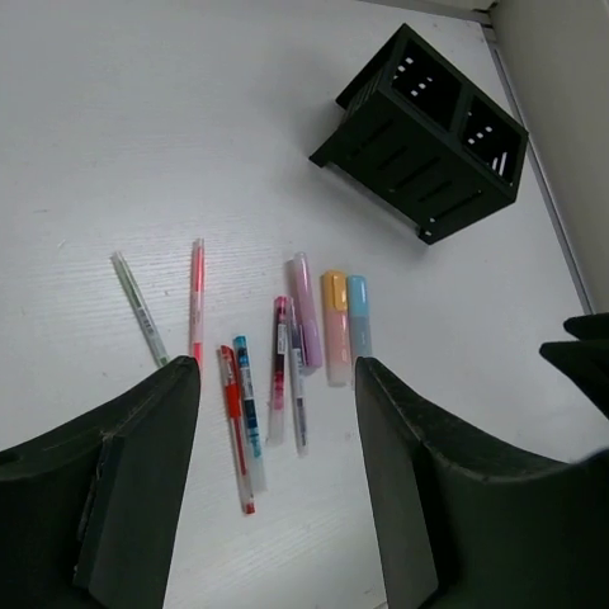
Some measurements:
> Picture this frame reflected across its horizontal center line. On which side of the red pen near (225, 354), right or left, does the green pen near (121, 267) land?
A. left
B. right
A
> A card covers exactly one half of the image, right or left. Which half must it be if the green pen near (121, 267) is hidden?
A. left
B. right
A
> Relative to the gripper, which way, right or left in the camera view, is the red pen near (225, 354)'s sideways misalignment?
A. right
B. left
B
